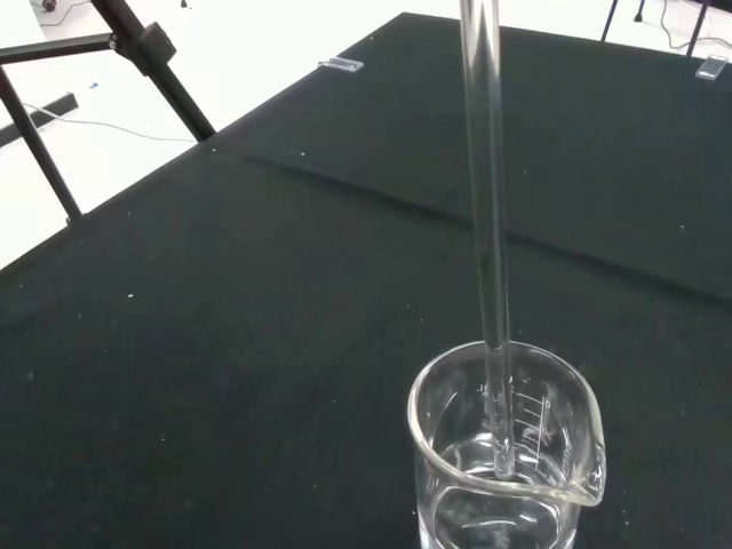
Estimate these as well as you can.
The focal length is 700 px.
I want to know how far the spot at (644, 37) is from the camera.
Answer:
about 248.0cm
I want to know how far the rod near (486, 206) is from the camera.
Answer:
about 51.4cm
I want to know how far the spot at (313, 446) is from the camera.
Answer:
about 36.7cm
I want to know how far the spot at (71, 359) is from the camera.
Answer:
about 43.0cm
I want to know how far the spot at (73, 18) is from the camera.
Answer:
about 329.2cm
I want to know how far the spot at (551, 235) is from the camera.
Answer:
about 48.8cm
